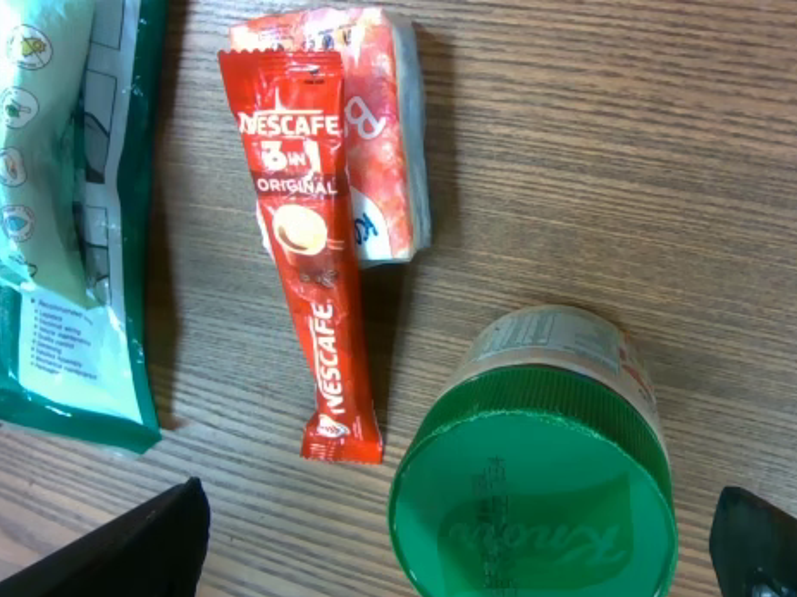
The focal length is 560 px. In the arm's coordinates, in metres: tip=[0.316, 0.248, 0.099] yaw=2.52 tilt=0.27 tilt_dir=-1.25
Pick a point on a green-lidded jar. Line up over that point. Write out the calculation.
Green-lidded jar: pixel (531, 513)
Going straight down, the gripper lands at: (486, 439)
Gap right in the picture ≈ 0.011 m
Gap up in the picture ≈ -0.017 m
Picture right, in the arm's axes = (cos(yaw), sin(yaw)) = (cos(2.52), sin(2.52)) = (-0.813, 0.582)
Picture up, in the arm's axes = (-sin(yaw), cos(yaw)) = (-0.582, -0.813)
Move = gap right × picture right + gap up × picture up = 0.011 × (-0.813, 0.582) + (-0.017) × (-0.582, -0.813) = (0.001, 0.020) m
New position = tip + move = (0.316, 0.248) + (0.001, 0.020) = (0.317, 0.268) m
Length of the move = √(0.001² + 0.020²) = 0.02002 m
Lined up before the move (within 0.02 m)? 0.02002 ≥ 0.02, so no
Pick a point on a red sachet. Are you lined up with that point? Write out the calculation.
Red sachet: pixel (283, 85)
Going straight down, the gripper lands at: (486, 439)
Gap right in the picture ≈ -0.065 m
Gap up in the picture ≈ 0.077 m
Picture right, in the arm's axes = (cos(yaw), sin(yaw)) = (cos(2.52), sin(2.52)) = (-0.813, 0.582)
Picture up, in the arm's axes = (-sin(yaw), cos(yaw)) = (-0.582, -0.813)
Move = gap right × picture right + gap up × picture up = -0.065 × (-0.813, 0.582) + 0.077 × (-0.582, -0.813) = (0.008, -0.100) m
New position = tip + move = (0.316, 0.248) + (0.008, -0.100) = (0.324, 0.148) m
Length of the move = √(0.008² + (-0.100)²) = 0.100 m
Lined up (within 0.02 m)? 0.100 ≥ 0.02, so no
